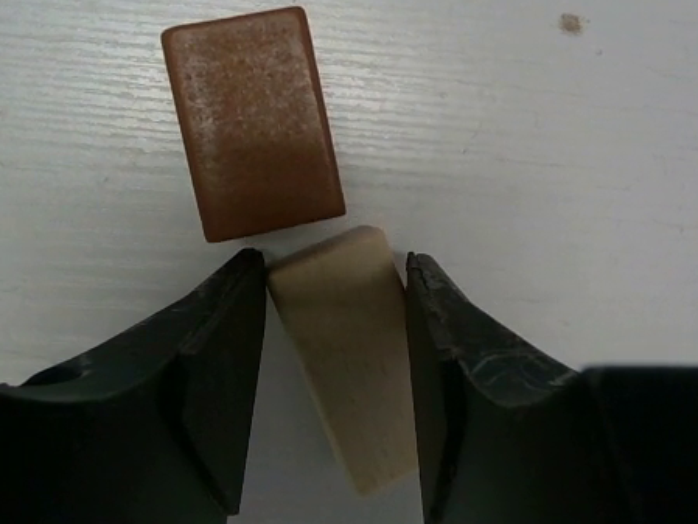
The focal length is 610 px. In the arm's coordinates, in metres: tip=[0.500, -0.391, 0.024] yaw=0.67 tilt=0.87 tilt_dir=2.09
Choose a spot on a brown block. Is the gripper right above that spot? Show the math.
Brown block: at (243, 72)
Going straight down, the gripper lands at: (336, 267)
Gap right in the picture: about -0.021 m
Gap up in the picture: about 0.042 m
Picture right, in the arm's axes = (cos(yaw), sin(yaw)) = (cos(0.67), sin(0.67)) = (0.784, 0.621)
Picture up, in the arm's axes = (-sin(yaw), cos(yaw)) = (-0.621, 0.784)
Move = gap right * picture right + gap up * picture up = -0.021 * (0.784, 0.621) + 0.042 * (-0.621, 0.784) = (-0.043, 0.020) m
Target = tip + move = (0.500, -0.391) + (-0.043, 0.020) = (0.457, -0.371) m
Length of the move = sqrt((-0.043)^2 + 0.020^2) = 0.047 m
Lined up (within 0.02 m)? 0.047 >= 0.02, so no
